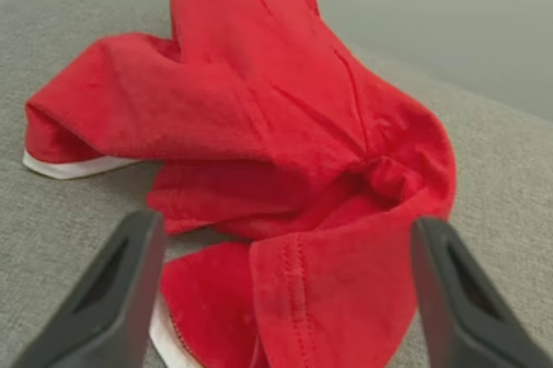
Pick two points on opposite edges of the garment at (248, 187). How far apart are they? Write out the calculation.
Physical size ≈ 15.9 cm
Edges: (109, 36), (397, 349)
Apparent size = √((397 − 109)² + (349 − 36)²) = 425 px
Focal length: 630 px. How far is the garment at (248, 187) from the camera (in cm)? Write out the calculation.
Depth = focal length × physical size ÷ apparent size = 630 × 15.9 ÷ 425 = 23.6 cm
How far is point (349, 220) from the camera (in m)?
0.22
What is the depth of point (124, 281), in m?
0.09
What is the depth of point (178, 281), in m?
0.22
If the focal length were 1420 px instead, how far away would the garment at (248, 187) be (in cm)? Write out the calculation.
Depth = focal length × physical size ÷ apparent size = 1420 × 15.9 ÷ 425 = 53.1 cm
